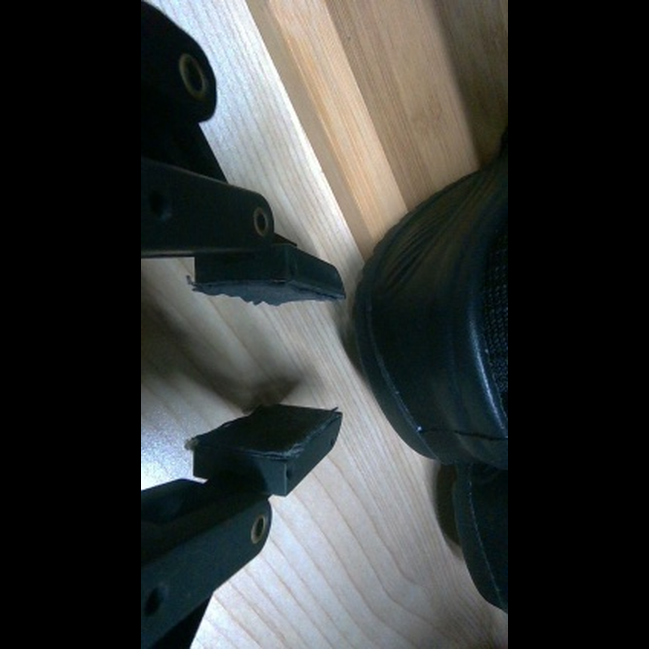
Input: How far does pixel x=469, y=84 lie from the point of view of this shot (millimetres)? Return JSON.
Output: {"answer_mm": 143}
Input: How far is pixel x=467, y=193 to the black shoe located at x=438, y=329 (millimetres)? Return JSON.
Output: {"answer_mm": 55}
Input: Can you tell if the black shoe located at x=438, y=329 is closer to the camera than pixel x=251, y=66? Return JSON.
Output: {"answer": true}
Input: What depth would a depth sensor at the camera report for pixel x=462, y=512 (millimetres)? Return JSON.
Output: {"answer_mm": 123}
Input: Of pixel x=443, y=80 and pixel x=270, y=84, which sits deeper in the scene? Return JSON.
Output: {"answer": "pixel x=443, y=80"}
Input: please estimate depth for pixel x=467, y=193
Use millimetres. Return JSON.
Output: {"answer_mm": 107}
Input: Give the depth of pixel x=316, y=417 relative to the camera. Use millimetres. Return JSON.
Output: {"answer_mm": 87}
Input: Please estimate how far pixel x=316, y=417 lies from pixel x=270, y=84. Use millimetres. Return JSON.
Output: {"answer_mm": 103}
